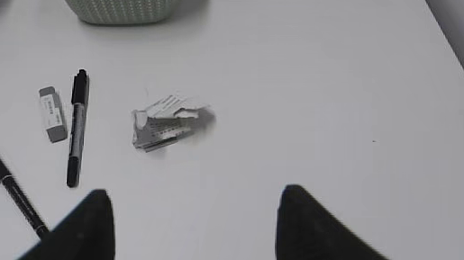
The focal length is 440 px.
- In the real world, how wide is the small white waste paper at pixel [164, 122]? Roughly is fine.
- 0.04 meters
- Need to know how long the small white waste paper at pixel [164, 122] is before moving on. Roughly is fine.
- 0.07 meters
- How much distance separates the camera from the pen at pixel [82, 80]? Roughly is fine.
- 0.46 meters
